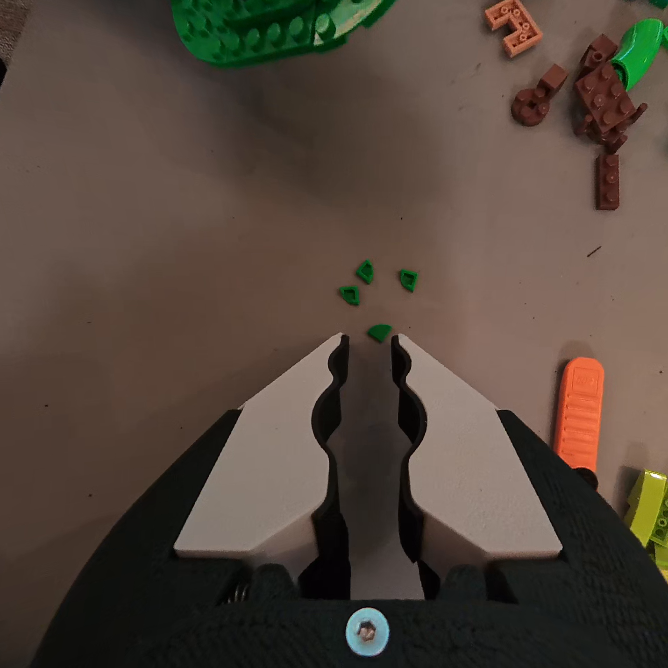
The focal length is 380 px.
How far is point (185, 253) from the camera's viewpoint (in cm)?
18.2

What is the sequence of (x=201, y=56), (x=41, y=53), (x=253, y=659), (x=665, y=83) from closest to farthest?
(x=253, y=659) < (x=201, y=56) < (x=665, y=83) < (x=41, y=53)

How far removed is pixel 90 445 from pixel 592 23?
29.5cm

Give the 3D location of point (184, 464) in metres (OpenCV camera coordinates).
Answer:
(-0.031, 0.029, 0.081)

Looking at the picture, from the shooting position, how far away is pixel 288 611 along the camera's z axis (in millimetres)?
49

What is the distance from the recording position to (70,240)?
0.190 meters

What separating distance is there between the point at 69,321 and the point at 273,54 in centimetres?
13.9

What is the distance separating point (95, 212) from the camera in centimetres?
19.2

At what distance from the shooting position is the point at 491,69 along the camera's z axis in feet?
0.593

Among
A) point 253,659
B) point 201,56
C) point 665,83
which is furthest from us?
point 665,83

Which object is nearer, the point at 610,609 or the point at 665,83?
the point at 610,609

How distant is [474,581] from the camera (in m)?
0.053

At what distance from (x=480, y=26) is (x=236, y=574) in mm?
237

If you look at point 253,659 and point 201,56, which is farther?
point 201,56

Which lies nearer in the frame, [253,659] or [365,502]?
[253,659]

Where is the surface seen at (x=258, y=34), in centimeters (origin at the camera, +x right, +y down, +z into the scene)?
(-2.0, -8.4, 12.1)

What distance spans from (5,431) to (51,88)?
0.162 metres

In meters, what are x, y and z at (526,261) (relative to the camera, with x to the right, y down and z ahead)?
(0.085, -0.030, 0.161)

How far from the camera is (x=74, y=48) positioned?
8.29 inches

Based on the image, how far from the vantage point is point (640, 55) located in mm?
157

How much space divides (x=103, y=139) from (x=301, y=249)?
0.108 metres

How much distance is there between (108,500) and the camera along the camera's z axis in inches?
6.42

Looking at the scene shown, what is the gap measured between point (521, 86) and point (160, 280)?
0.610 feet
